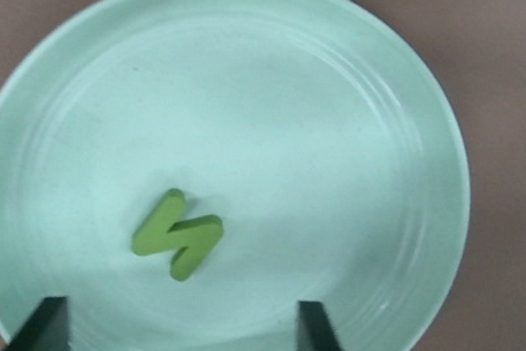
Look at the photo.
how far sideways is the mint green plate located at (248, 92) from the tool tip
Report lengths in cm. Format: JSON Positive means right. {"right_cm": 2.3}
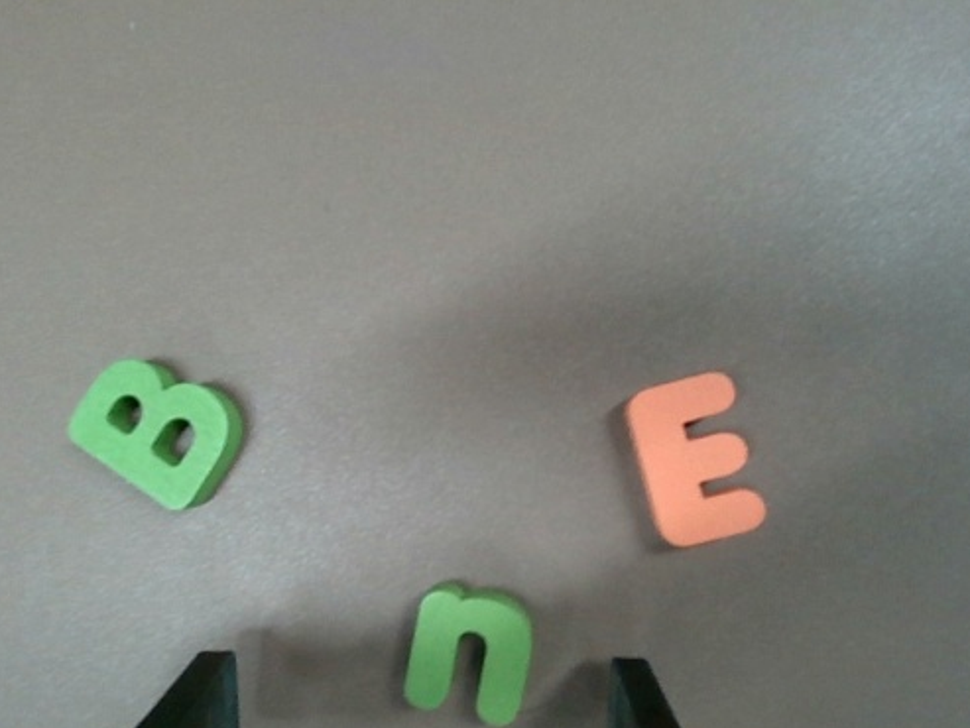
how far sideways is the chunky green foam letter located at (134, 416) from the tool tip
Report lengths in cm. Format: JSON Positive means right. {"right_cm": -6.1}
